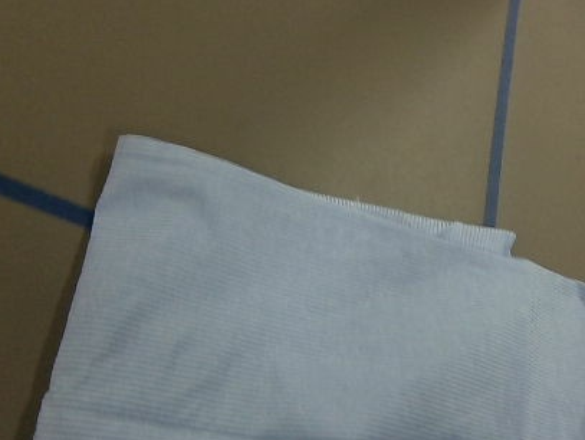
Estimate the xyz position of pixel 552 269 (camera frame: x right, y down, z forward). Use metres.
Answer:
(0.177, 0.034, 0.441)

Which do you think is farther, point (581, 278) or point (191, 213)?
point (581, 278)

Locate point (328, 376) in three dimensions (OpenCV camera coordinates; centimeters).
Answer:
(1.9, 8.2, 35.0)

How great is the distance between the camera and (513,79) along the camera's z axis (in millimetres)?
497

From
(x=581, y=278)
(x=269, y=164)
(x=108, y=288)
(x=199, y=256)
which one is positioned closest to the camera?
(x=108, y=288)

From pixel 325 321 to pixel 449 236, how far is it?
0.349 ft

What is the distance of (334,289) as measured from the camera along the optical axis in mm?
372

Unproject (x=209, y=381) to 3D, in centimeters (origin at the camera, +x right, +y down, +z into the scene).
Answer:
(-4.0, 7.8, 32.8)

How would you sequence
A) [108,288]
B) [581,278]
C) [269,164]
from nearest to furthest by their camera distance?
[108,288] < [269,164] < [581,278]

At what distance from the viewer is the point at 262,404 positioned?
332 mm

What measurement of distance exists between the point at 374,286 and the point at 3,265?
190 millimetres

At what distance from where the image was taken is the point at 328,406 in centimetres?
34.4

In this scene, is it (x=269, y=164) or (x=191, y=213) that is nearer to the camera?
(x=191, y=213)

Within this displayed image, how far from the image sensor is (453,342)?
38.6cm

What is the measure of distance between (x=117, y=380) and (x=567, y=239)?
1.031ft

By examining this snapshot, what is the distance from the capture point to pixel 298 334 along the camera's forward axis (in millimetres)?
353

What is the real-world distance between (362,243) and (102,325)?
151 millimetres

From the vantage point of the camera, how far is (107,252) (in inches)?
13.18

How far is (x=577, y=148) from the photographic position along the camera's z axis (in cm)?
49.7

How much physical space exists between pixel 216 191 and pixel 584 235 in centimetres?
27.0

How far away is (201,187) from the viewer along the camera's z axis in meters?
0.365

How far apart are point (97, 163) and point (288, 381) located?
148mm

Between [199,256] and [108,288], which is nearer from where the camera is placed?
[108,288]
